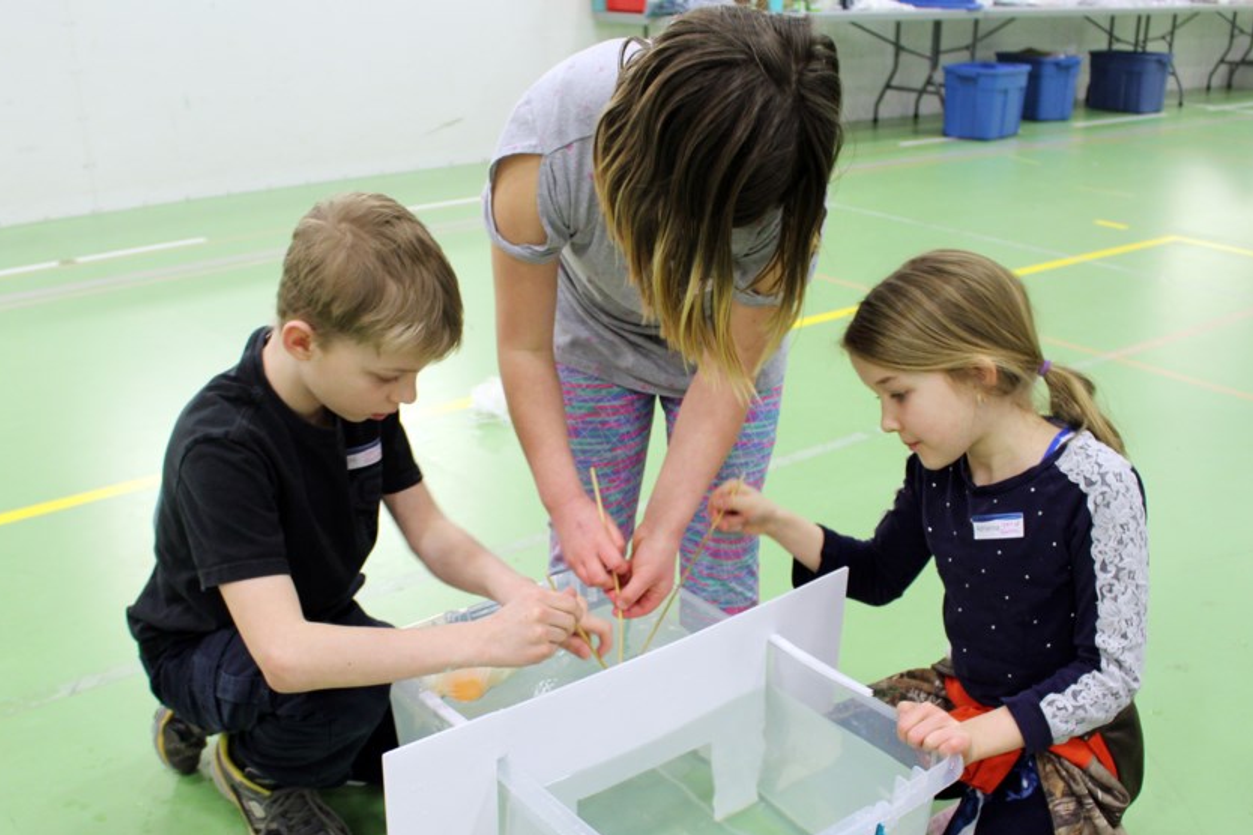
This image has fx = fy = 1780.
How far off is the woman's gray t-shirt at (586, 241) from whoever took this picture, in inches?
86.6 in.

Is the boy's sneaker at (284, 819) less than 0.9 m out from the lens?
No.

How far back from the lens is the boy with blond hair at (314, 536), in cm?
218.8 cm.

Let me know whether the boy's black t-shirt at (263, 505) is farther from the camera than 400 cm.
No.

